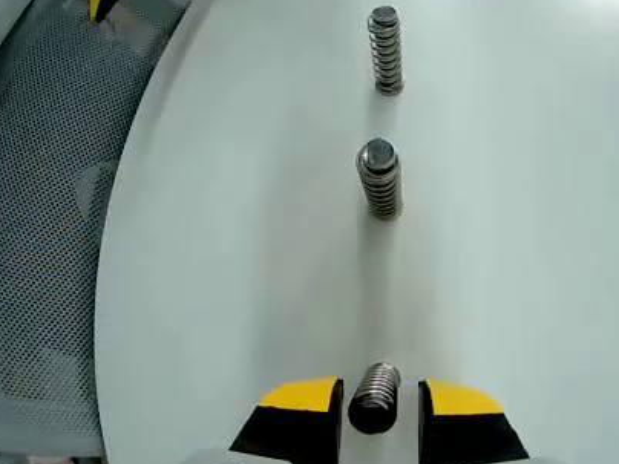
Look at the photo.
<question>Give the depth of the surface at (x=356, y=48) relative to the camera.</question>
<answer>The depth is 7.4 in.</answer>
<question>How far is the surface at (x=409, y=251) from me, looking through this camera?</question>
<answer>The depth is 5.9 in.</answer>
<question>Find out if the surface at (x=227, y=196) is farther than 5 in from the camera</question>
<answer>Yes</answer>
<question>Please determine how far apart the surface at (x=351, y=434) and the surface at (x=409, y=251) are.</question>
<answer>~3.8 in</answer>
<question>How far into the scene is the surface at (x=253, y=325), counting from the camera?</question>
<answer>6.4 in.</answer>
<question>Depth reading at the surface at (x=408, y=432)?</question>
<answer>Close to 5.1 in.</answer>
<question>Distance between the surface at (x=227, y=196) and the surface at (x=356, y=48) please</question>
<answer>approx 4.9 in</answer>
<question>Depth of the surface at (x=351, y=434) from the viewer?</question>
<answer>Maybe 5.4 in.</answer>
